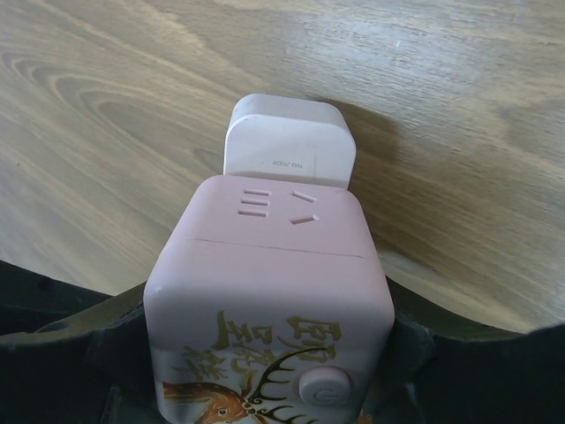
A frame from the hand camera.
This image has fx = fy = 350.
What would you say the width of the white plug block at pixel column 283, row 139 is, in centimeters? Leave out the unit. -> 4.2
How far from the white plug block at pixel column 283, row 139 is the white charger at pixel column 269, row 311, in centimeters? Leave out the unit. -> 6.0
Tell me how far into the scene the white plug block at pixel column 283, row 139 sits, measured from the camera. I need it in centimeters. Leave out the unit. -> 11.2
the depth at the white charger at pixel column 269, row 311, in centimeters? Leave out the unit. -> 7.3
